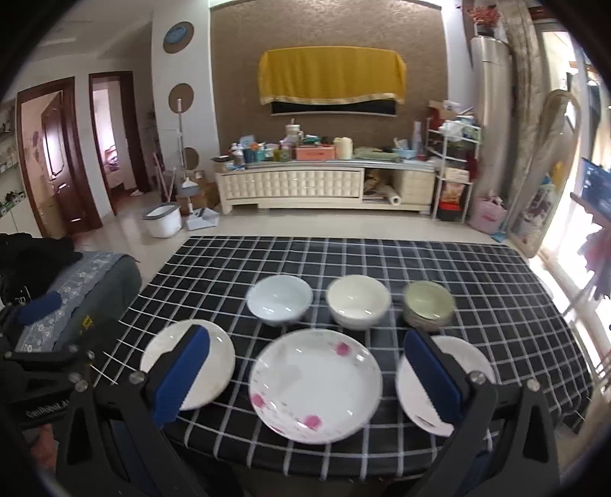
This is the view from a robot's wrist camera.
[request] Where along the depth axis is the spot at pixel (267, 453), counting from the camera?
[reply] That's 230 mm.
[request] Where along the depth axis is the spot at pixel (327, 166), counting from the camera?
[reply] That's 1582 mm.
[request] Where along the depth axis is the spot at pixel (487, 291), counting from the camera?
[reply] That's 448 mm.
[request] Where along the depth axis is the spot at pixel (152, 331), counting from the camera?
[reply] That's 400 mm.
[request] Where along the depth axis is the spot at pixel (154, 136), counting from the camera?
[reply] That's 2497 mm.
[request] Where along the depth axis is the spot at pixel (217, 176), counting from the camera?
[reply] That's 1693 mm.
